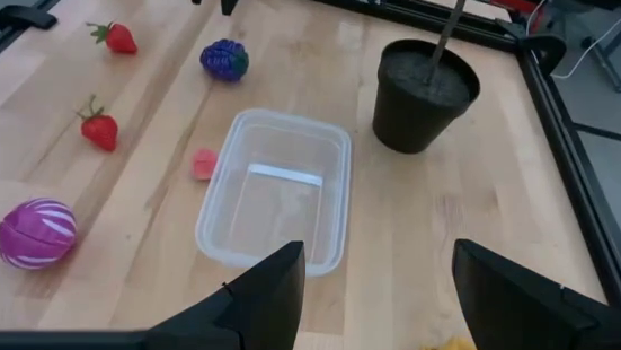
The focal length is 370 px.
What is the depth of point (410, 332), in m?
0.33
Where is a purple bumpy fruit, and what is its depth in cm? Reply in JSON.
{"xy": [224, 57], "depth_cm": 43.7}
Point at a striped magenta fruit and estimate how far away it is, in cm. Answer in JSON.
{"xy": [37, 229], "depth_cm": 26.8}
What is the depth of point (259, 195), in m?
0.38
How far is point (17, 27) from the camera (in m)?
0.44
